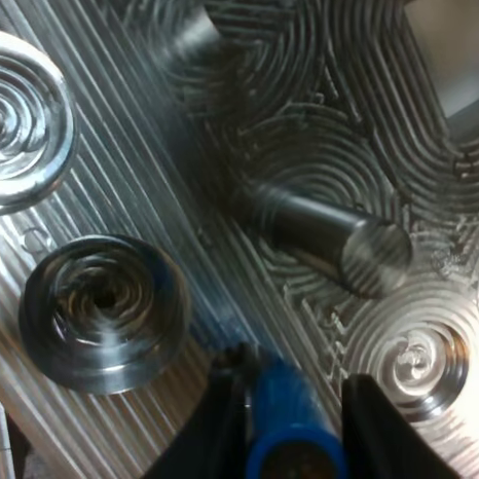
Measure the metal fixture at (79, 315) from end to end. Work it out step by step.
True size ≈ 4.1 cm
Edge pixels: (20, 315), (189, 315)
Apparent size = 189 - 20 = 169 px
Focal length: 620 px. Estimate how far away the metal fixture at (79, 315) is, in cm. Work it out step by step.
Distance = focal length × true size / apparent size = 620 × 4.1 / 169 = 15.0 cm
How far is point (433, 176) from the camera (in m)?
0.174
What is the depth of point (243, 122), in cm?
15.6
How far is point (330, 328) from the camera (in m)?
0.174
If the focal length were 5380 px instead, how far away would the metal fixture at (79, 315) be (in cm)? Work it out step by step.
Distance = focal length × true size / apparent size = 5380 × 4.1 / 169 = 130.5 cm
